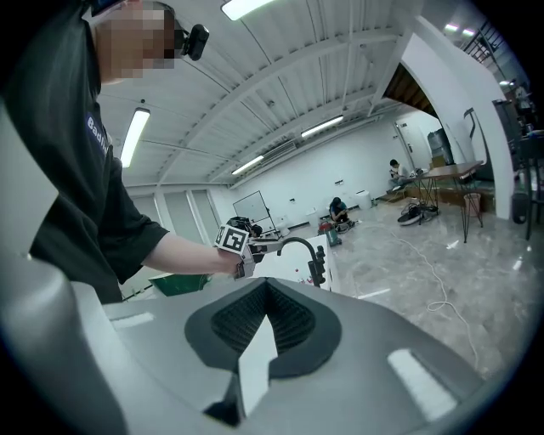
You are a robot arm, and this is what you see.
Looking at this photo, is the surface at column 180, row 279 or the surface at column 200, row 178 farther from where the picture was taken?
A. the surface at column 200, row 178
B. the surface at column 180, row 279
A. the surface at column 200, row 178
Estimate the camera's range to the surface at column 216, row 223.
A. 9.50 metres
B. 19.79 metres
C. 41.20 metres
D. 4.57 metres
D. 4.57 metres
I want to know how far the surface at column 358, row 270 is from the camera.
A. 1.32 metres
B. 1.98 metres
A. 1.32 metres
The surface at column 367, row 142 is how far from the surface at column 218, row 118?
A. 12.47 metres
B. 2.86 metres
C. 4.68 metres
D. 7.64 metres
C. 4.68 metres
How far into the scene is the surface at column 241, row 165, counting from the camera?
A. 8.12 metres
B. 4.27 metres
B. 4.27 metres
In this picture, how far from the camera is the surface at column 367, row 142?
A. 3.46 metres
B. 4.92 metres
A. 3.46 metres
